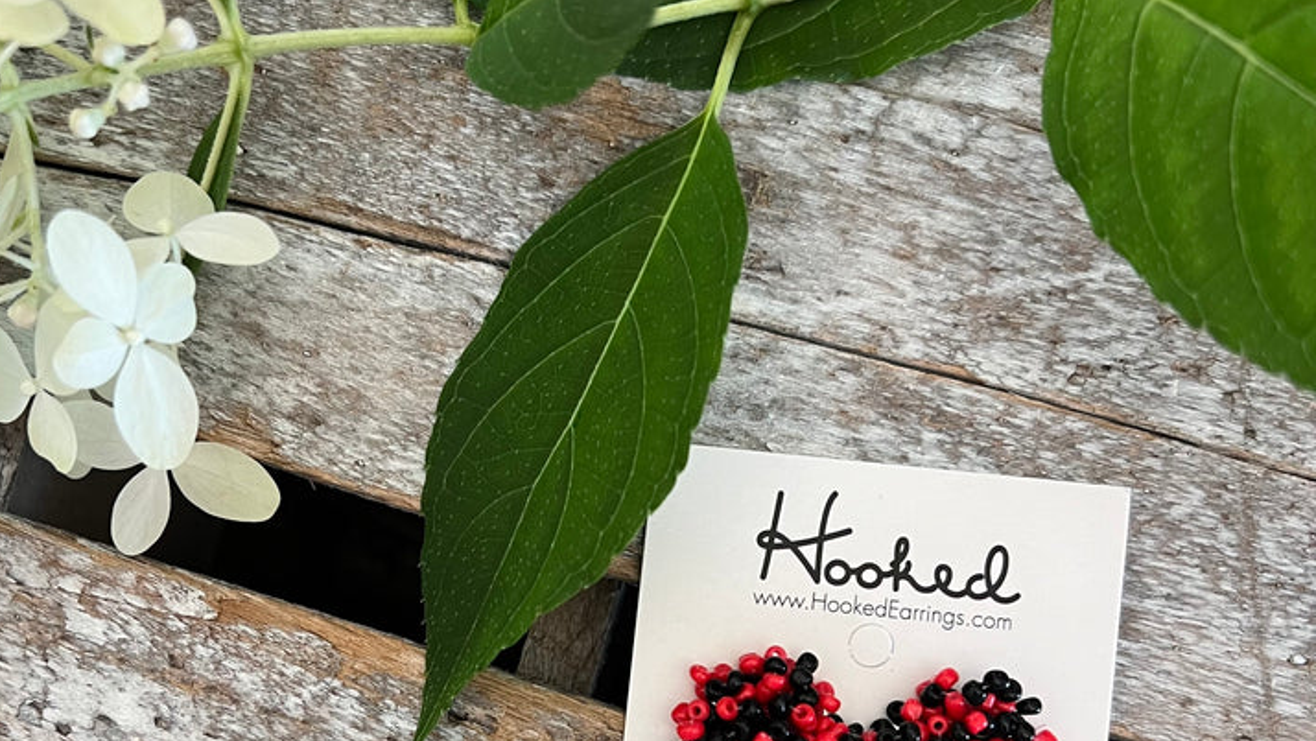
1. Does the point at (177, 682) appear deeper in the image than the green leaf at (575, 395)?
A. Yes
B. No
A
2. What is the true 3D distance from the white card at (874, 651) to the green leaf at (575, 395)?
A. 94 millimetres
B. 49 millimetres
B
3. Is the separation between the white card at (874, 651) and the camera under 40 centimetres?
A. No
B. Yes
B
